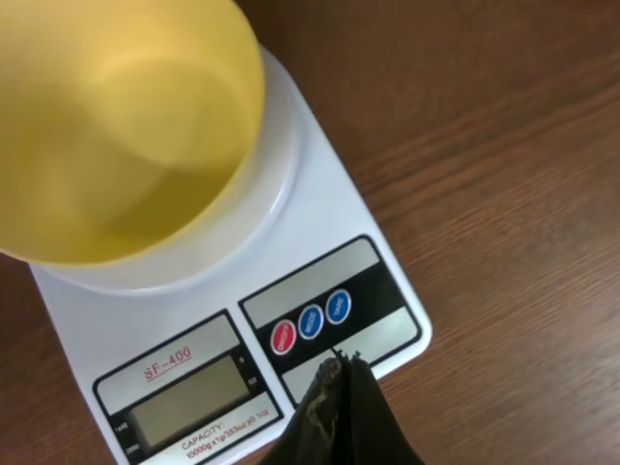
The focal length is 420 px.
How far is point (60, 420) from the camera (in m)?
0.202
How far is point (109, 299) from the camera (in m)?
0.191
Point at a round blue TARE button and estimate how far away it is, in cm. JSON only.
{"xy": [340, 302], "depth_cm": 19.4}
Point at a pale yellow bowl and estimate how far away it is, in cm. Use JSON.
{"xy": [101, 91], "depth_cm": 19.0}
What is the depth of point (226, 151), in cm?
18.4
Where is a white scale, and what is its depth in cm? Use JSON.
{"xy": [202, 327], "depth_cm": 19.0}
